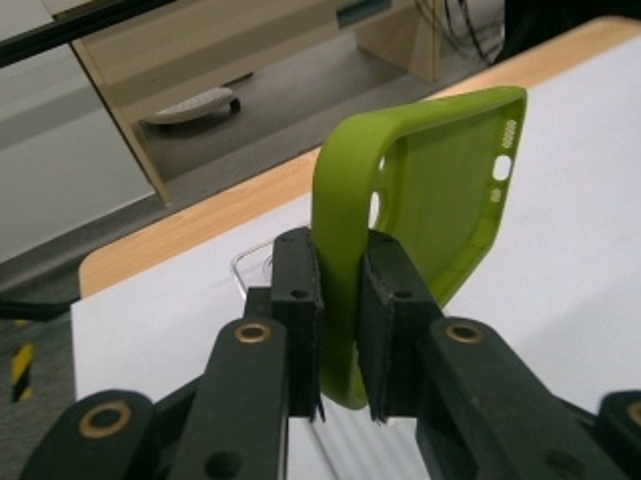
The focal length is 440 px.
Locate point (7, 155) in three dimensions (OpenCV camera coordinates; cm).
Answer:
(-89.9, -24.5, 117.6)

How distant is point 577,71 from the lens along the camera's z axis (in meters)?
0.53

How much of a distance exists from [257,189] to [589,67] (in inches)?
16.42

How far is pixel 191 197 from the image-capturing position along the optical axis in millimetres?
1532

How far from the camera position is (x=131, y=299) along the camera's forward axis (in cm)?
40.0

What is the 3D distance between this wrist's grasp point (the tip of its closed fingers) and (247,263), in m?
0.30

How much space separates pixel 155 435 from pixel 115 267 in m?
0.46

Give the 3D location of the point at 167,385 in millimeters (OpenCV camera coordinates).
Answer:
(-120, 113, 330)

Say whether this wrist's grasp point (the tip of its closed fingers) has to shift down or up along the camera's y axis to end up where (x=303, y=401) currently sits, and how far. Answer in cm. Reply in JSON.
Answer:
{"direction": "down", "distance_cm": 2.3}

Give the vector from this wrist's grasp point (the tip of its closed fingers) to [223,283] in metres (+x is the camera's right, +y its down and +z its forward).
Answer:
(-0.091, 0.032, 0.282)

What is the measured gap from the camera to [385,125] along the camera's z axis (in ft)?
0.31

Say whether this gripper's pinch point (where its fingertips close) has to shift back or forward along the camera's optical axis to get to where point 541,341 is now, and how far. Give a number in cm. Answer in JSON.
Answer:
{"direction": "forward", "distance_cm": 19.6}

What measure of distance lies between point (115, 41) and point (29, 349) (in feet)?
2.99

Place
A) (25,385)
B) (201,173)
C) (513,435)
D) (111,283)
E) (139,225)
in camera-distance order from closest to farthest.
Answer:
(513,435) → (111,283) → (25,385) → (139,225) → (201,173)

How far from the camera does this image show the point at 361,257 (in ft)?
0.32

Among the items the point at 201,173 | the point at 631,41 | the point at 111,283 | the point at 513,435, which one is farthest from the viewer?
the point at 201,173

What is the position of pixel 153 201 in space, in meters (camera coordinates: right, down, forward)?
(-0.587, -0.137, 1.484)

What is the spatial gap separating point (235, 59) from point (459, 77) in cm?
87.6

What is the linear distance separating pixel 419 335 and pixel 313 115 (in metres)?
1.75

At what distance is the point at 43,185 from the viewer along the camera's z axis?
1274 millimetres

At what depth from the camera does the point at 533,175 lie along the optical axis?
42.4cm

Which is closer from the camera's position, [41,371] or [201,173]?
[41,371]

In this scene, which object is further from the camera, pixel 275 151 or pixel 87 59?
pixel 275 151

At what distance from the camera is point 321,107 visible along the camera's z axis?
69.76 inches

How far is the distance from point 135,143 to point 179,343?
3.785 feet

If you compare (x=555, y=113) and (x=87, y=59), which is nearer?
(x=555, y=113)

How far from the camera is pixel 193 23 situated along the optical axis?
123.0 cm
